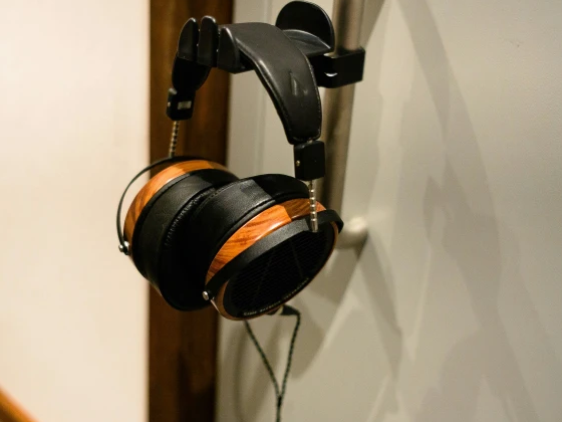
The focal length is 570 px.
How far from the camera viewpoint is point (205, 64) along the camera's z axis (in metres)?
0.47

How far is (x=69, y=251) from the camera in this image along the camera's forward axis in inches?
39.2

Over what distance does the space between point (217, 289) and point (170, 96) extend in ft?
0.68

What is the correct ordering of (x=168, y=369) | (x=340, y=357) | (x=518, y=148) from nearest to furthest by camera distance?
(x=518, y=148), (x=340, y=357), (x=168, y=369)

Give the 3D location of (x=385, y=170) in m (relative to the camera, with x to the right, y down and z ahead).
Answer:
(0.11, -0.04, 0.62)

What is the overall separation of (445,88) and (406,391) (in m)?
0.33

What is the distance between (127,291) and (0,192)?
42 centimetres

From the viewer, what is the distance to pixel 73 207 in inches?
37.6

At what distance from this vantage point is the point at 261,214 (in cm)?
46

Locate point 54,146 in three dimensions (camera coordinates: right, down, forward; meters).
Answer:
(-0.38, -0.11, 0.96)

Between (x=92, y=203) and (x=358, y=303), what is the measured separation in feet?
1.56

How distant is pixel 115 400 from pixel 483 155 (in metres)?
0.76

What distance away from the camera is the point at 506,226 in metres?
0.54

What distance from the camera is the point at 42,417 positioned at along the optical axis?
1.20 meters

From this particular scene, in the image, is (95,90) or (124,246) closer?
(124,246)

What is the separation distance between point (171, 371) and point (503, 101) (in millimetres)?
586

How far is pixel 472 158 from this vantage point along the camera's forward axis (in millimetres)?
547

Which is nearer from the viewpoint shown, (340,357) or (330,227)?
(330,227)

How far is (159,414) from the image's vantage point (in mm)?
873

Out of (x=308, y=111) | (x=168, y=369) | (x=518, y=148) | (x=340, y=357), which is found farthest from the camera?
(x=168, y=369)

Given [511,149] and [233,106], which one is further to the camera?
[233,106]

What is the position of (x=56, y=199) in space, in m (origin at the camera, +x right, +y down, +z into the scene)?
(-0.39, -0.02, 0.99)

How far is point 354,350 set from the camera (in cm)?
69
